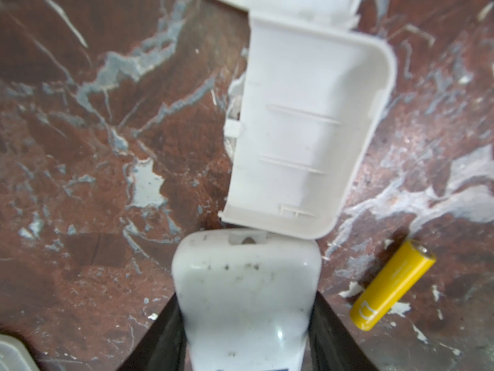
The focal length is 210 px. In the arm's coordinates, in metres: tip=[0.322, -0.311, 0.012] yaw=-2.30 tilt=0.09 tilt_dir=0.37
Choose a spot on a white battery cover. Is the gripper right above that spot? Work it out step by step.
White battery cover: pixel (302, 129)
Going straight down, the gripper lands at: (250, 305)
Gap right in the picture ~ 0.016 m
Gap up in the picture ~ 0.073 m
Picture right, in the arm's axes = (cos(yaw), sin(yaw)) = (cos(-2.30), sin(-2.30)) = (-0.666, -0.746)
Picture up, in the arm's axes = (-sin(yaw), cos(yaw)) = (0.746, -0.666)
Move = gap right * picture right + gap up * picture up = 0.016 * (-0.666, -0.746) + 0.073 * (0.746, -0.666) = (0.044, -0.061) m
Goal = tip + move = (0.322, -0.311) + (0.044, -0.061) = (0.366, -0.372) m
Length of the move = sqrt(0.044**2 + (-0.061)**2) = 0.075 m
Lined up (within 0.02 m)? 0.075 >= 0.02, so no
